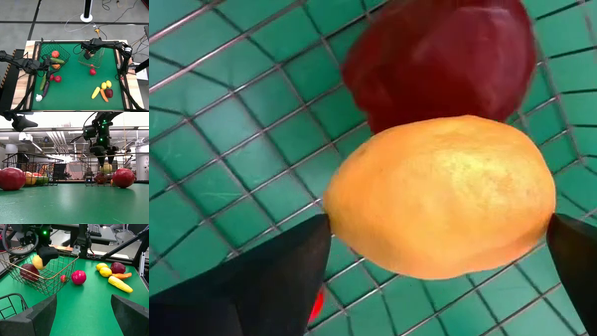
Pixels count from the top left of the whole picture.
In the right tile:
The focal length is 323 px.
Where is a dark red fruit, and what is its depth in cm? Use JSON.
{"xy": [438, 60], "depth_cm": 12.8}
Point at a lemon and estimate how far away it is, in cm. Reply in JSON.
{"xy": [439, 195], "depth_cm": 9.5}
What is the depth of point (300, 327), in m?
0.085
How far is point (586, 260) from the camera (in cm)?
8.6
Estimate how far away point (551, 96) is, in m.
0.215
